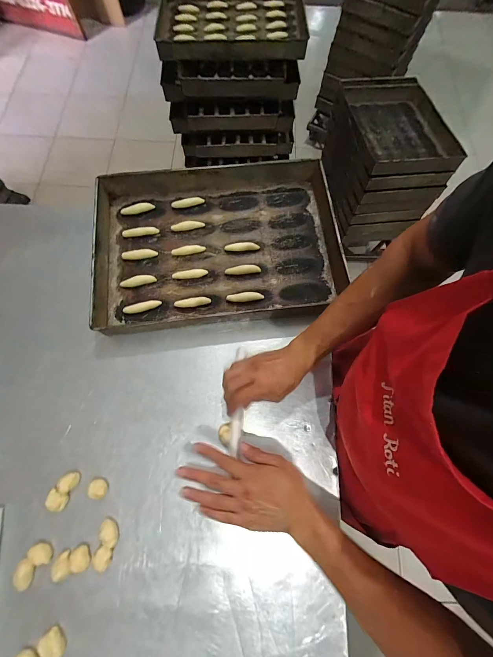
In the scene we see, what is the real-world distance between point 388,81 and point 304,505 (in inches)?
65.87

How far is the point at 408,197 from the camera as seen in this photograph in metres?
1.189

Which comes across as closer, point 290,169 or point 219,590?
point 219,590

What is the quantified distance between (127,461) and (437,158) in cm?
137.1

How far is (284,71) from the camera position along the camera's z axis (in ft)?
3.147

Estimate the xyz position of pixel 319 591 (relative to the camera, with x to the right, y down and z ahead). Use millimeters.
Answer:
(116, 415, 444)

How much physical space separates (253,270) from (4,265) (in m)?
0.562

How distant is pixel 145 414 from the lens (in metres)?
0.533

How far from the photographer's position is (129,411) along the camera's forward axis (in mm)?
534

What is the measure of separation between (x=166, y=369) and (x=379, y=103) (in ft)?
4.842

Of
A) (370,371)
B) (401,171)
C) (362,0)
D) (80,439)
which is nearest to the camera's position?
(370,371)

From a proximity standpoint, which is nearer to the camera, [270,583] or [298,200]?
[270,583]

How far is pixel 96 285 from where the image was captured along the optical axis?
56.6 cm

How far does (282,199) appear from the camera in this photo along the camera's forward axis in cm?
68.3

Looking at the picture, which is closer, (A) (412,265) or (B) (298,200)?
(A) (412,265)

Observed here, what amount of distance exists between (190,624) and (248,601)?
93mm

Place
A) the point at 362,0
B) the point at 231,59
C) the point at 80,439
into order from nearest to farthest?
the point at 80,439
the point at 231,59
the point at 362,0

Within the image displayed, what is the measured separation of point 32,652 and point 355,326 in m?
0.690

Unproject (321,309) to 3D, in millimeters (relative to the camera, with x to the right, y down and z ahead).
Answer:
(145, -37, 544)

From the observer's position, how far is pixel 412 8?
126.4cm

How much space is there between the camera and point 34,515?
0.473 meters

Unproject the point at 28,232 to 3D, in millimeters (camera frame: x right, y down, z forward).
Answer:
(-527, -231, 680)

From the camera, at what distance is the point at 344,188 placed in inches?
46.63
